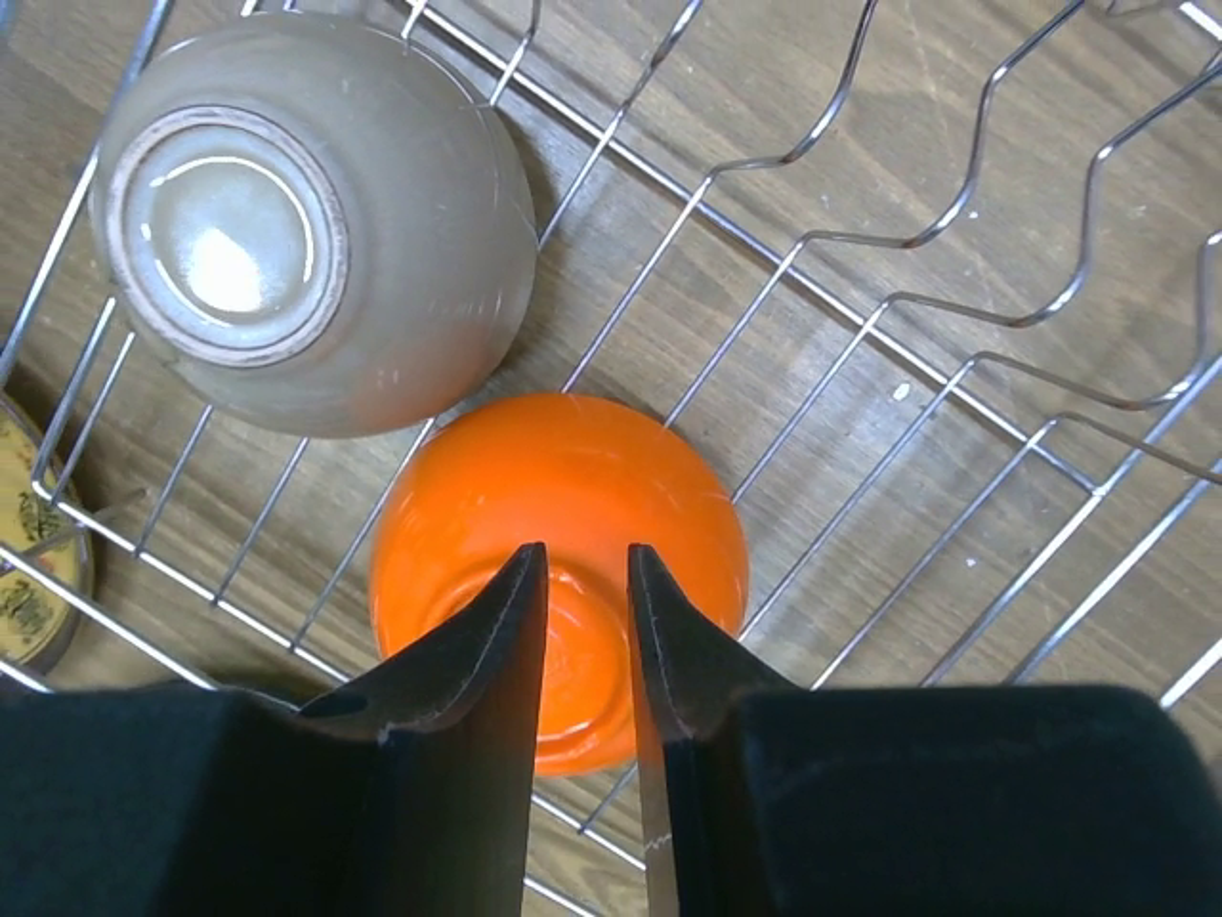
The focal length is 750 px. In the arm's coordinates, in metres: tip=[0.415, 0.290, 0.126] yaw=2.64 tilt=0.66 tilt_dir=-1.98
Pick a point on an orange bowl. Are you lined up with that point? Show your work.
Orange bowl: at (575, 497)
Where the gripper would land if it went straight down: (603, 506)
Gap right in the picture ~ -0.007 m
Gap up in the picture ~ 0.002 m
Picture right, in the arm's axes = (cos(yaw), sin(yaw)) = (cos(2.64), sin(2.64)) = (-0.877, 0.481)
Picture up, in the arm's axes = (-sin(yaw), cos(yaw)) = (-0.481, -0.877)
Move = gap right * picture right + gap up * picture up = -0.007 * (-0.877, 0.481) + 0.002 * (-0.481, -0.877) = (0.005, -0.005) m
Goal = tip + move = (0.415, 0.290) + (0.005, -0.005) = (0.420, 0.285) m
Distance to move = sqrt(0.005**2 + (-0.005)**2) = 0.007 m
Lined up (within 0.02 m)? 0.007 < 0.02, so yes
